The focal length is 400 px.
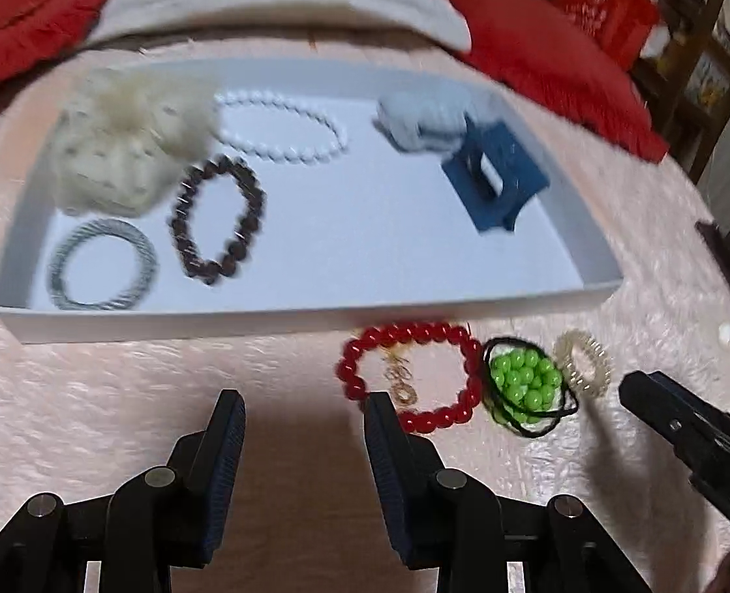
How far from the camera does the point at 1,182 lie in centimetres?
17.1

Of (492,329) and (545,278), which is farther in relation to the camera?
(545,278)

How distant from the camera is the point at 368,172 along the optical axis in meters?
0.24

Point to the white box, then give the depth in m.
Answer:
(308, 316), 0.158 m

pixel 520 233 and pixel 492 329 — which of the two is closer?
pixel 492 329

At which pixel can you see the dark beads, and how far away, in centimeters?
(243, 189), 20.7 centimeters

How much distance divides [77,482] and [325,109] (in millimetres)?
279

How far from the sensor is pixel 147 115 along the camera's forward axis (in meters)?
0.18

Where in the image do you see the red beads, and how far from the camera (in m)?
[445,334], 0.190 m

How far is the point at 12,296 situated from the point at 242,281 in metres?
0.11

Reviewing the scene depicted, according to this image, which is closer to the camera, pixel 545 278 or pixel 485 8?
pixel 545 278

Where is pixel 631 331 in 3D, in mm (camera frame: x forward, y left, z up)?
(237, -189, -22)

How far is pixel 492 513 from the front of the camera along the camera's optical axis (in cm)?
6.9

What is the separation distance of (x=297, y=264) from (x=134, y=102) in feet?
0.47

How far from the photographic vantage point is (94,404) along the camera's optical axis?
13.3cm

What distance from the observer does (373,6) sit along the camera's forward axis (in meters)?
0.32

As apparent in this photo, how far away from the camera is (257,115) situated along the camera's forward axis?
25.3cm

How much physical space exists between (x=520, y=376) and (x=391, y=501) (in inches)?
4.92

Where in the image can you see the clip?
[497,182]

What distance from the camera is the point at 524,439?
0.17 meters

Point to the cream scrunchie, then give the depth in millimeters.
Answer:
(125, 150), 172 millimeters

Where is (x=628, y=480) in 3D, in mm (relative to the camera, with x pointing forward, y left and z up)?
(176, -155, -100)
